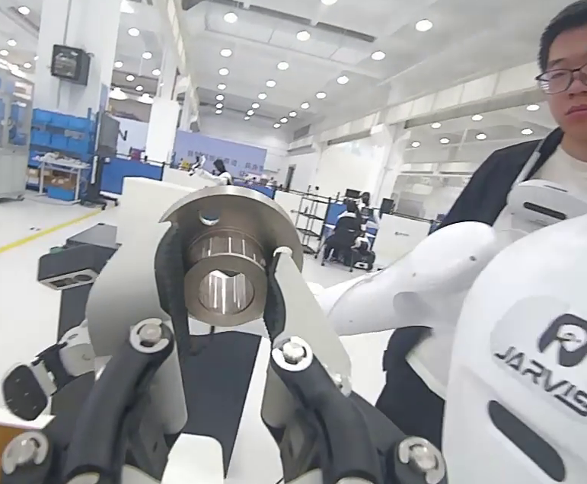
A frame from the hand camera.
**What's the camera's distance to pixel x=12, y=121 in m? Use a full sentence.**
The distance between the lens and pixel x=12, y=121 is 4.87 meters.

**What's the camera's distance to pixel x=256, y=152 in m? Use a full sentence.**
The distance between the lens and pixel x=256, y=152 is 7.77 meters.

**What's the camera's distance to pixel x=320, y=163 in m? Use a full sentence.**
The distance between the lens and pixel x=320, y=163 is 8.15 meters.

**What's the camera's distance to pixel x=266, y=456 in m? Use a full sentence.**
The distance between the lens and pixel x=266, y=456 is 1.70 meters.

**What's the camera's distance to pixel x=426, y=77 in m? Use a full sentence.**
The distance between the lens and pixel x=426, y=77 is 7.92 meters.

